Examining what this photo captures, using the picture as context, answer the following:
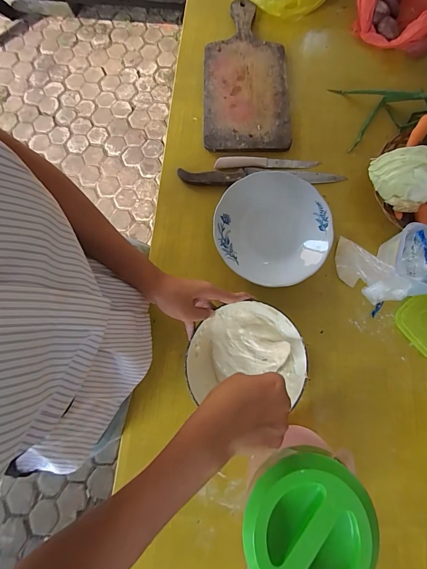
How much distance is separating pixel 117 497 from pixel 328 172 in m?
0.546

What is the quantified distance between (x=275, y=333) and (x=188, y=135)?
0.406 meters

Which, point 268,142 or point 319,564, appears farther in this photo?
point 268,142

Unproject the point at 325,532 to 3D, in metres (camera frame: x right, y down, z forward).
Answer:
(0.120, 0.243, 0.356)

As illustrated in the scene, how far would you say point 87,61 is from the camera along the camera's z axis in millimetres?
1484

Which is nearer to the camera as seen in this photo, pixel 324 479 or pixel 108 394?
pixel 324 479

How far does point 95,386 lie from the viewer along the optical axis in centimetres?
40.9

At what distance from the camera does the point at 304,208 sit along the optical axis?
51.8 cm

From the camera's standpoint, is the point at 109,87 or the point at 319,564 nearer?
the point at 319,564

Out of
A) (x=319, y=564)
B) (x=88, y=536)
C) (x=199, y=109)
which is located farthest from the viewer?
(x=199, y=109)

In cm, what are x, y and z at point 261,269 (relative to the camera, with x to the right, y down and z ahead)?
(8.3, -3.5, 50.8)

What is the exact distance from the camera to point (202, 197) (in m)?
0.553

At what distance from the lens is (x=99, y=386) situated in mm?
417

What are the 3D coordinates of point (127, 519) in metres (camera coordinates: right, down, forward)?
(-0.064, 0.180, 0.299)

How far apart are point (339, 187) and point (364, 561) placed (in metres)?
0.506

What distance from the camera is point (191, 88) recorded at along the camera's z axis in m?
0.599

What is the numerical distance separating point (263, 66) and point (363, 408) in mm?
646

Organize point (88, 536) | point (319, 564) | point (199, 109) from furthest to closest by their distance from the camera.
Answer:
point (199, 109)
point (319, 564)
point (88, 536)

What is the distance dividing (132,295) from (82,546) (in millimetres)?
247

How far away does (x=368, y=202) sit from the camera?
52.7cm

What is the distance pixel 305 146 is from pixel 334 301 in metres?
0.300

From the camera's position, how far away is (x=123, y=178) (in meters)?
1.398

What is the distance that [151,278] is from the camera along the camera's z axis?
0.438 meters
